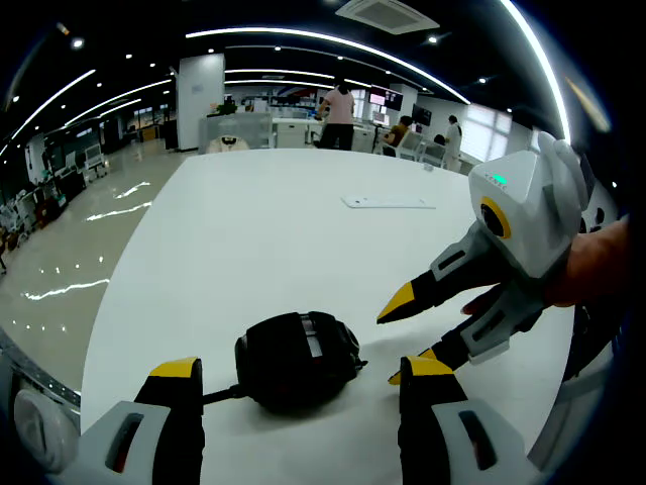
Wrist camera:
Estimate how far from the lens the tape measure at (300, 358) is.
Roughly 11.3 centimeters from the viewpoint.

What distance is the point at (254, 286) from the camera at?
Estimated at 25.4 centimeters.

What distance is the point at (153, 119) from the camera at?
About 374.2 centimeters from the camera.

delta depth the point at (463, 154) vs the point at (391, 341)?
Around 412.6 centimeters, I think.

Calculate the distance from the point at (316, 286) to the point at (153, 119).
About 662.4 centimeters, straight-line.

